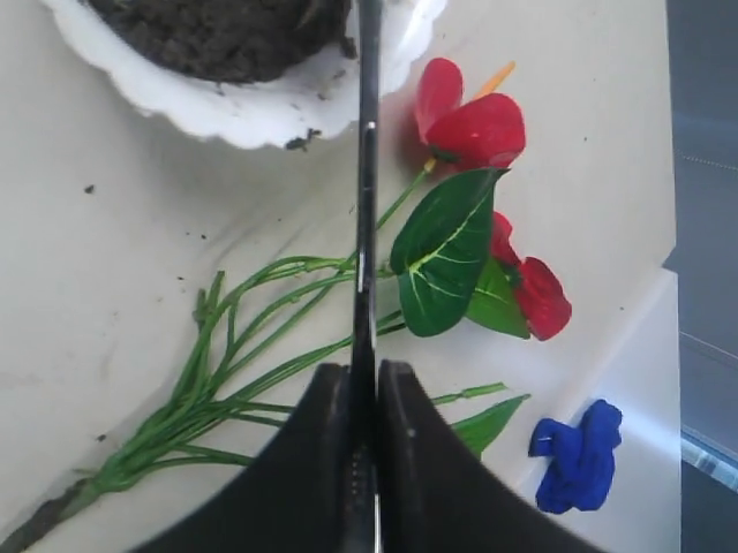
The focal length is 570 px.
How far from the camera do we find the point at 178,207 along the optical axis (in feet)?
0.745

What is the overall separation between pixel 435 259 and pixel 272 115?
135mm

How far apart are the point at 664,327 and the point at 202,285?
0.630 meters

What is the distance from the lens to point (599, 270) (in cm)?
52.5

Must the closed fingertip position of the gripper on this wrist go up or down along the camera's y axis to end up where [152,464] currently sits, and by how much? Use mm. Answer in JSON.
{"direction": "down", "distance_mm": 57}

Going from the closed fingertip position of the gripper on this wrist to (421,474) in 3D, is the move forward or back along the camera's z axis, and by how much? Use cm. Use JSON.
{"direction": "back", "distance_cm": 4.4}

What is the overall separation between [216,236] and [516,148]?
5.92 inches

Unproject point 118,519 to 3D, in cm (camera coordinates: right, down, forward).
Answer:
(-11.3, 12.0, 25.9)

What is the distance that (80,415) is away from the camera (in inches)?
9.03

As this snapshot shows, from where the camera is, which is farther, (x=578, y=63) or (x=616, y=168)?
(x=616, y=168)

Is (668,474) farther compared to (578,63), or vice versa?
(668,474)

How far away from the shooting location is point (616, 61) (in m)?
0.419

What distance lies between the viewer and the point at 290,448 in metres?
0.082

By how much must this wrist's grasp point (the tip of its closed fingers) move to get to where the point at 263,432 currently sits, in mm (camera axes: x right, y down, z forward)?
(-55, 64, 184)

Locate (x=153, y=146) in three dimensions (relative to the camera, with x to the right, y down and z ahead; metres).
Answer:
(-0.080, -0.040, 0.213)

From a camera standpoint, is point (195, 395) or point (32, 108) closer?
point (32, 108)

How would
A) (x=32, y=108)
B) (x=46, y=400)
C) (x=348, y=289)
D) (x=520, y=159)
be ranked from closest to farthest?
1. (x=32, y=108)
2. (x=46, y=400)
3. (x=348, y=289)
4. (x=520, y=159)

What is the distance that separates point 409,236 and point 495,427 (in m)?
0.101

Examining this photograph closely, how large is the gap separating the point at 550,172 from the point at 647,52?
0.444 ft

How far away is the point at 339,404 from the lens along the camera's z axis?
9.8 cm

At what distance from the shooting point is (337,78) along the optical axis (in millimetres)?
166

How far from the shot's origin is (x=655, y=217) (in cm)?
57.0

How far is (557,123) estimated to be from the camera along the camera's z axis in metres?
0.395

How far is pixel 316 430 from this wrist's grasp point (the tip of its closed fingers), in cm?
3.4

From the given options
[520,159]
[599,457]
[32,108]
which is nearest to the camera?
[32,108]

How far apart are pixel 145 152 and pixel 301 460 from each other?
0.165 metres

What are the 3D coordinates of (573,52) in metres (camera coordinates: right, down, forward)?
(0.136, -0.133, 0.379)
